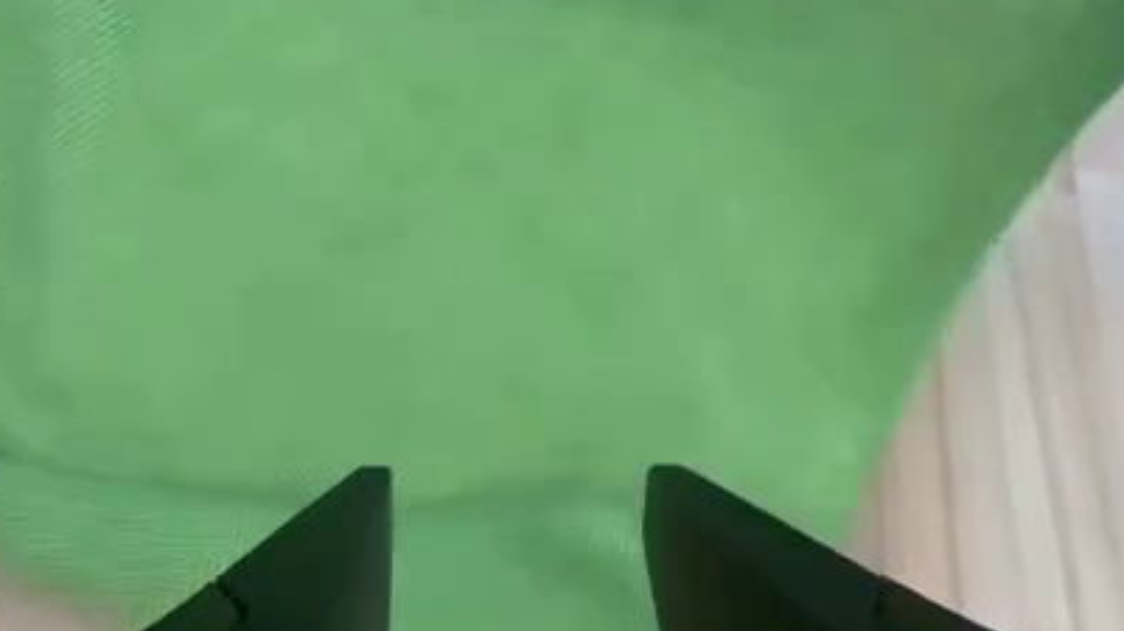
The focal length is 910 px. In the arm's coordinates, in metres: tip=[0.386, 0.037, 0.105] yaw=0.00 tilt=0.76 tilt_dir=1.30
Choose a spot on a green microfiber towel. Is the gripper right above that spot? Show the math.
Green microfiber towel: pixel (469, 158)
Where the gripper would land: (374, 596)
Error right in the picture ~ 0.022 m
Error up in the picture ~ 0.120 m
Picture right, in the arm's axes = (cos(yaw), sin(yaw)) = (cos(0.00), sin(0.00)) = (1.000, 0.000)
Picture up, in the arm's axes = (-sin(yaw), cos(yaw)) = (0.000, 1.000)
Move = error right * picture right + error up * picture up = 0.022 * (1.000, 0.000) + 0.120 * (0.000, 1.000) = (0.022, 0.120) m
New position = tip + move = (0.386, 0.037) + (0.022, 0.120) = (0.408, 0.157) m
Length of the move = sqrt(0.022**2 + 0.120**2) = 0.122 m
Lined up (within 0.02 m)? 0.122 >= 0.02, so no
